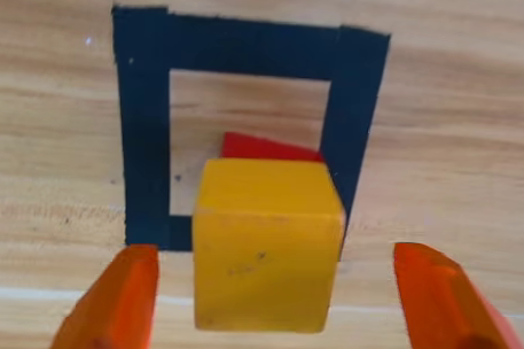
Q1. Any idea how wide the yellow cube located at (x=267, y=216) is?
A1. 1.5 in

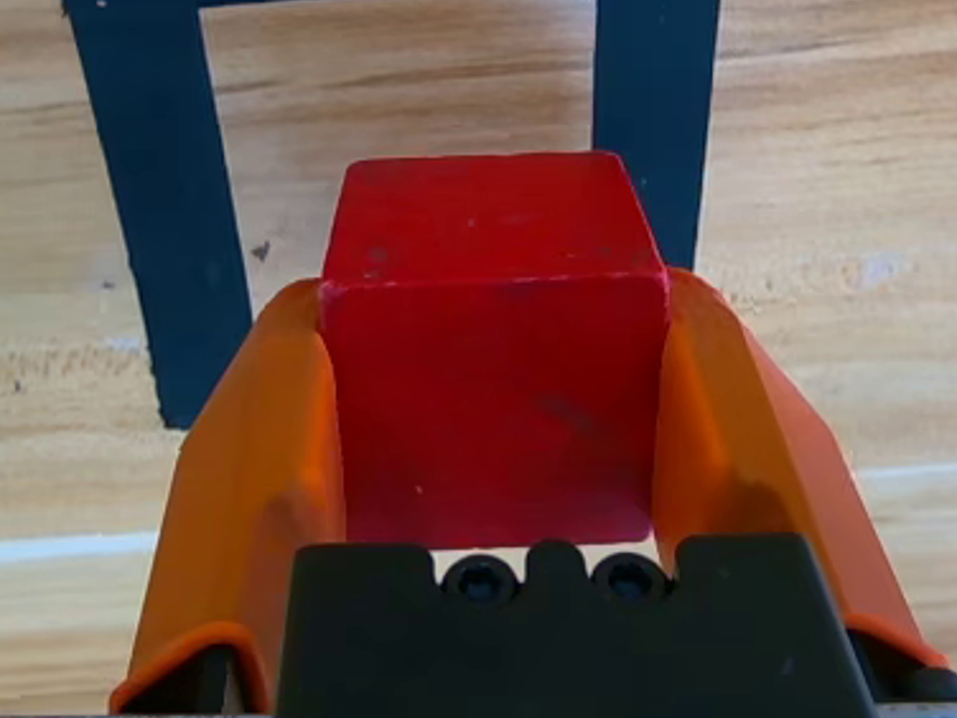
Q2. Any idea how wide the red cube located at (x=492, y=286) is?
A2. 1.5 in

